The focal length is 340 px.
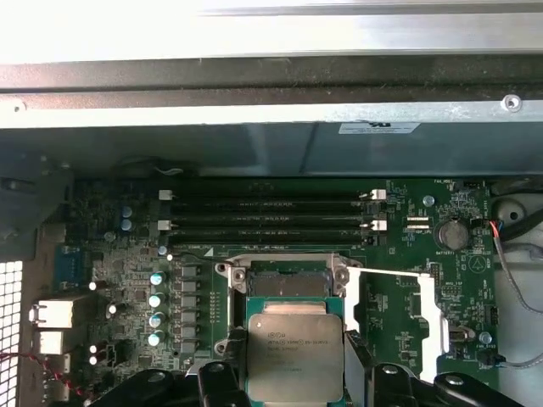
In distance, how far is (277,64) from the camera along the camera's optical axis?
9.2 centimetres

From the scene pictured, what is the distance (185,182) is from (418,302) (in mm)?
185

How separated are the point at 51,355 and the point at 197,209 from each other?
0.134 m

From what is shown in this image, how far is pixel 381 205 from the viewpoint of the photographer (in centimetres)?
23.6

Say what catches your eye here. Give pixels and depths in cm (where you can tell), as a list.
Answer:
- cpu cover (424,316)
- case wall (271,153): 17.4 cm

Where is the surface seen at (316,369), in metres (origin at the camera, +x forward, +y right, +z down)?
(0.144, 0.019, 0.070)

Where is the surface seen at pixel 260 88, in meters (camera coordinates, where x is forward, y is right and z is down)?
(0.093, -0.003, -0.033)

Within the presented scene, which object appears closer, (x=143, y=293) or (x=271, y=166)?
(x=271, y=166)

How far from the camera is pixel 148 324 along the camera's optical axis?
0.235 metres

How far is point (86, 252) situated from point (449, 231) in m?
0.256

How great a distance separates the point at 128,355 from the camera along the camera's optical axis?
0.234m

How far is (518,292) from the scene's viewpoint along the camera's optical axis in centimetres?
21.1

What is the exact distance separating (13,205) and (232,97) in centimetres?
14.4

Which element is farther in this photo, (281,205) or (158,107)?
(281,205)

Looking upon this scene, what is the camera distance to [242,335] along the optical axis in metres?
0.146

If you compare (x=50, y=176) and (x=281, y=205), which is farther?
(x=281, y=205)

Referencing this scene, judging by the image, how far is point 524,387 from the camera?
0.239m

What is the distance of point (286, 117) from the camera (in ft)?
0.302
